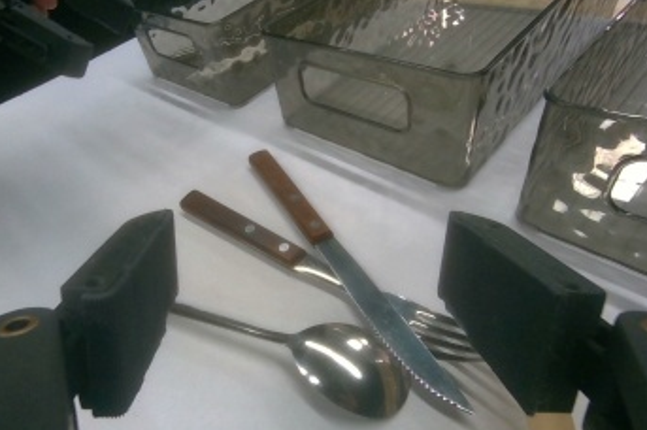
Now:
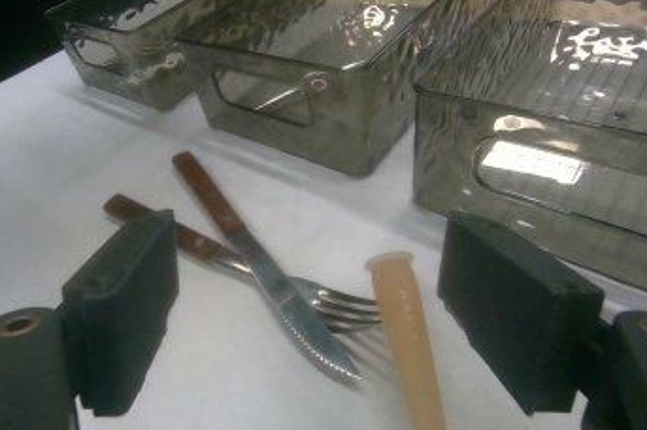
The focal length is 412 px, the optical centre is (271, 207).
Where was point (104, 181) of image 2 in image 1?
[176, 177]
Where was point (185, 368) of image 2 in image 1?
[273, 382]
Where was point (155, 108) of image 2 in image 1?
[227, 103]
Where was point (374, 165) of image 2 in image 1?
[470, 176]
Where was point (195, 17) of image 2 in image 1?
[274, 11]
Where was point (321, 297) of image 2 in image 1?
[419, 317]
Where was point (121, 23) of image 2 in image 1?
[192, 14]
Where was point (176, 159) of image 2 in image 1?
[253, 157]
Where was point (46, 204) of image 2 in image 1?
[119, 196]
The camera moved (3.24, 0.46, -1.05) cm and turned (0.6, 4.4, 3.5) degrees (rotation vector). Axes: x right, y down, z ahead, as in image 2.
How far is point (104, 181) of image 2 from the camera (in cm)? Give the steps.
Match in image 1: (176, 177)
Lens distortion: small
With the camera's turn undone = (176, 177) rotated by (-0.6, -4.4, -3.5) degrees = (141, 188)
Disparity in x = 141 - 104 = 37 px
Pixels from centre = 141 - 271 = -130 px
Depth = (focal length · move right - pixels from centre · move ahead) / disparity = (412 · 3.24 - (-130) · (-1.05)) / 37 = (1334.88 - 136.5) / 37 = 1198.38 / 37 = 32.4 cm
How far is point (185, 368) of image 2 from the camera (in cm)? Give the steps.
Match in image 1: (273, 382)
Lens distortion: small
With the camera's turn undone = (273, 382) rotated by (-0.6, -4.4, -3.5) degrees = (252, 388)
Disparity in x = 252 - 185 = 67 px
Pixels from centre = 252 - 271 = -19 px
Depth = (focal length · move right - pixels from centre · move ahead) / disparity = (412 · 3.24 - (-19) · (-1.05)) / 67 = (1334.88 - 19.95) / 67 = 1314.93 / 67 = 19.6 cm
